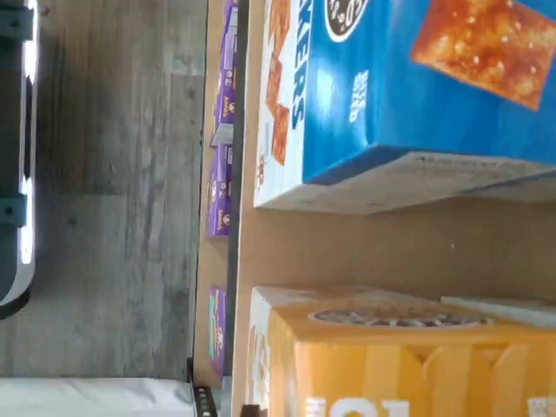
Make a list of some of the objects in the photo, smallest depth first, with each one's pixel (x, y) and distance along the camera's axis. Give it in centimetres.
1. blue cracker box: [367, 106]; 13.7 cm
2. purple box: [219, 193]; 77.9 cm
3. purple box: [224, 111]; 78.8 cm
4. purple box: [218, 296]; 82.7 cm

